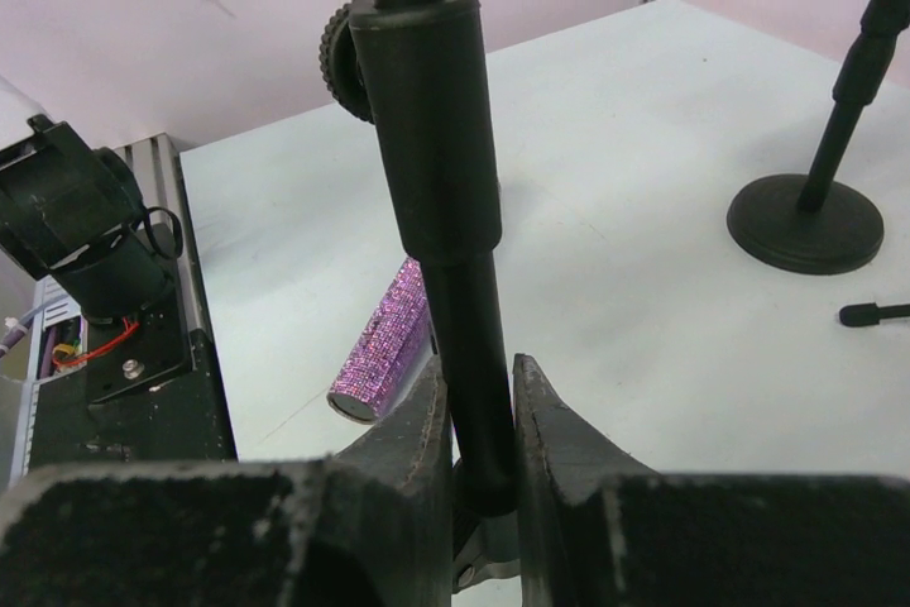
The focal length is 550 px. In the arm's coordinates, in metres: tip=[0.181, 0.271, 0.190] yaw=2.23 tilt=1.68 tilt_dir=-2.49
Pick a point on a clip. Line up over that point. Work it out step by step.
Clip: pixel (436, 152)
Where the gripper would land: (529, 589)
Offset right in the image ≈ 0.002 m
Offset up in the image ≈ -0.019 m (measured in the arm's xy plane; from this camera angle, the point appears above the landing spot)
Image right, in the arm's axes = (cos(yaw), sin(yaw)) = (cos(2.23), sin(2.23)) = (-0.612, 0.790)
Image up, in the arm's axes = (-sin(yaw), cos(yaw)) = (-0.790, -0.612)
Move = offset right · image right + offset up · image up = 0.002 · (-0.612, 0.790) + (-0.019) · (-0.790, -0.612) = (0.014, 0.013) m
Target = tip + move = (0.181, 0.271) + (0.014, 0.013) = (0.195, 0.284) m
Length of the move = √(0.014² + 0.013²) = 0.019 m
Already lined up (within 0.02 m)? 0.019 < 0.02, so yes
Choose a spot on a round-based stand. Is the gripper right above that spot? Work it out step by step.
Round-based stand: pixel (808, 218)
Where the gripper would land: (529, 589)
Offset right in the image ≈ 0.229 m
Offset up in the image ≈ 0.250 m
Image right, in the arm's axes = (cos(yaw), sin(yaw)) = (cos(2.23), sin(2.23)) = (-0.612, 0.790)
Image up, in the arm's axes = (-sin(yaw), cos(yaw)) = (-0.790, -0.612)
Move = offset right · image right + offset up · image up = 0.229 · (-0.612, 0.790) + 0.250 · (-0.790, -0.612) = (-0.338, 0.028) m
Target = tip + move = (0.181, 0.271) + (-0.338, 0.028) = (-0.157, 0.299) m
Length of the move = √((-0.338)² + 0.028²) = 0.339 m
Lined up (within 0.02 m)? 0.339 ≥ 0.02, so no
